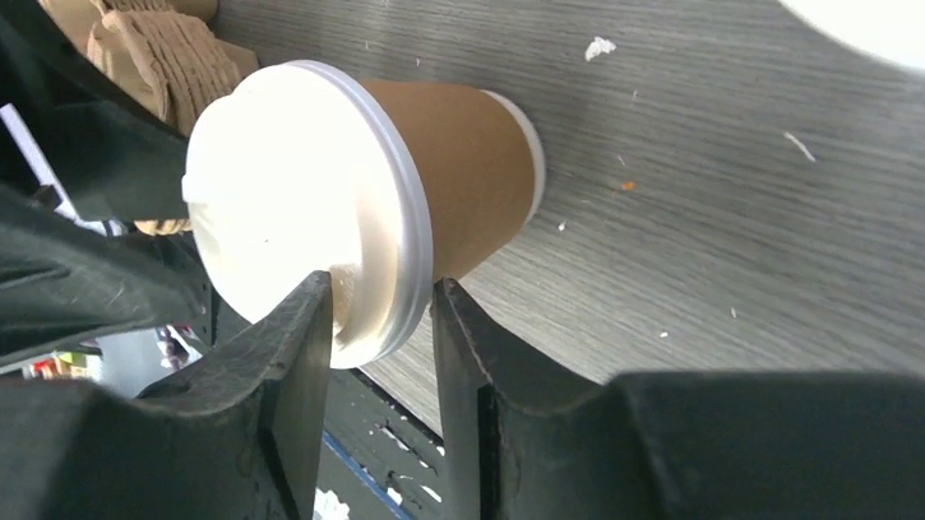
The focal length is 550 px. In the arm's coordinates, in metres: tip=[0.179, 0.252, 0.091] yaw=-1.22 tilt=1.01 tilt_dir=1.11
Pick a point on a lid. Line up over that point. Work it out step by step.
Lid: pixel (300, 200)
Spot straight below the gripper: (481, 258)
Error right in the picture ≈ -0.015 m
Error up in the picture ≈ 0.024 m
Picture right, in the arm's axes = (cos(yaw), sin(yaw)) = (cos(-1.22), sin(-1.22)) = (0.344, -0.939)
Picture up, in the arm's axes = (-sin(yaw), cos(yaw)) = (0.939, 0.344)
Move = error right × picture right + error up × picture up = -0.015 × (0.344, -0.939) + 0.024 × (0.939, 0.344) = (0.017, 0.022) m
New position = tip + move = (0.179, 0.252) + (0.017, 0.022) = (0.196, 0.274) m
Distance to move = √(0.017² + 0.022²) = 0.028 m
Lined up before the move (within 0.02 m)? 0.028 ≥ 0.02, so no
